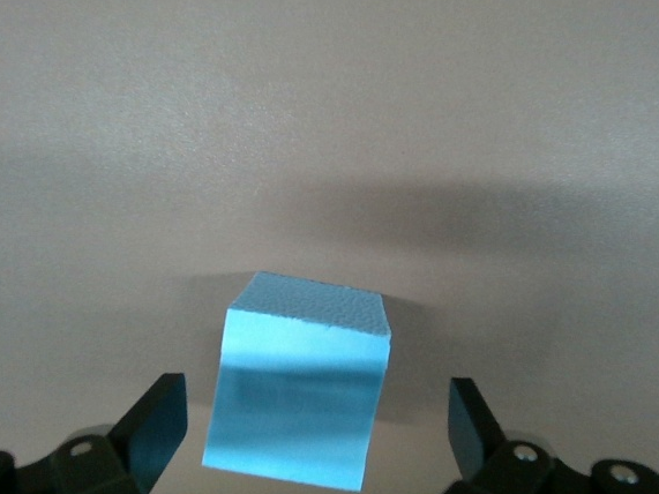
Laterally, the blue block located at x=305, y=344 lies away from the gripper tips by 0.3cm left.
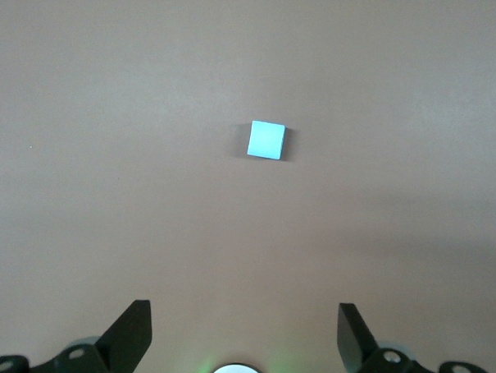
Laterally, the blue block lies away from the gripper tips by 1.3cm right.
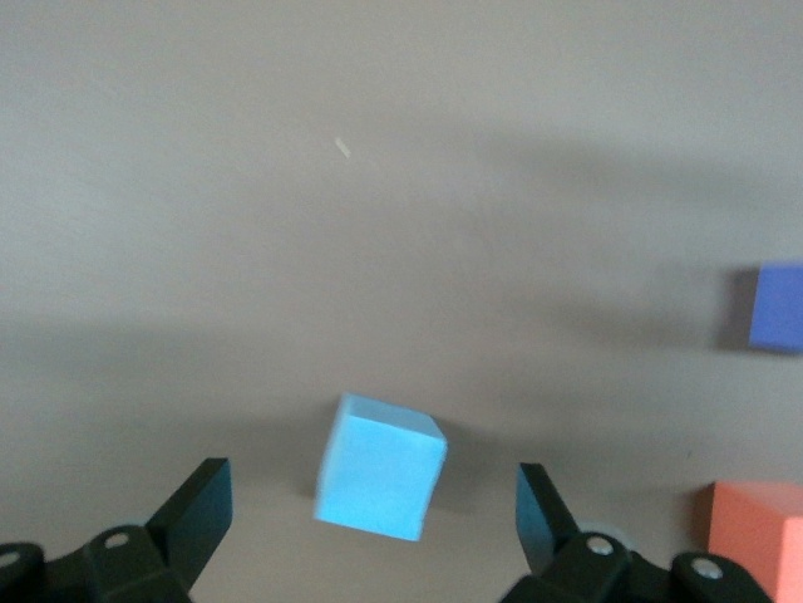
Laterally, the orange block located at x=757, y=515 lies away from the gripper tips by 23.4cm right.
